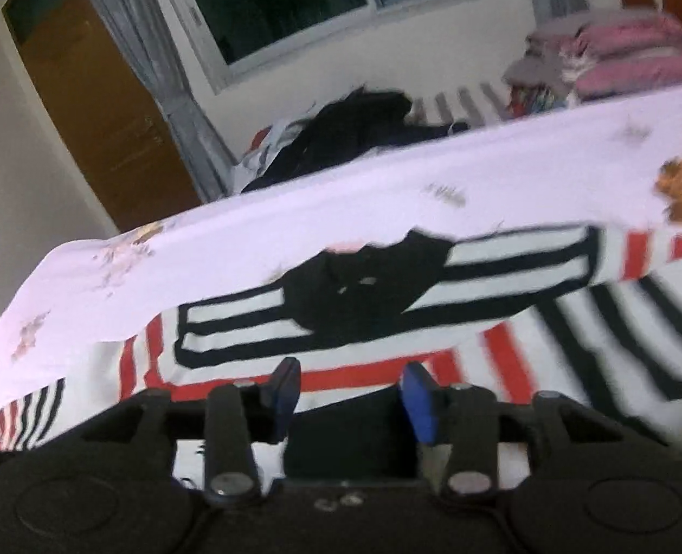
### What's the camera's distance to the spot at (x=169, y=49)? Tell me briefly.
168.6 centimetres from the camera.

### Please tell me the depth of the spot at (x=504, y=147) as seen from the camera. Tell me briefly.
About 44.2 centimetres.

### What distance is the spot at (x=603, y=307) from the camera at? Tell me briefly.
22.5 centimetres from the camera.

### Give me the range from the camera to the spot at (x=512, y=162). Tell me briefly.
Close to 41.4 centimetres.

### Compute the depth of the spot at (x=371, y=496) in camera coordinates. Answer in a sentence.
The spot at (x=371, y=496) sits about 5.5 centimetres away.

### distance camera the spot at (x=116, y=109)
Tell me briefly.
Roughly 196.4 centimetres.

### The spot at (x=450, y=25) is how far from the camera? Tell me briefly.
Close to 151.2 centimetres.

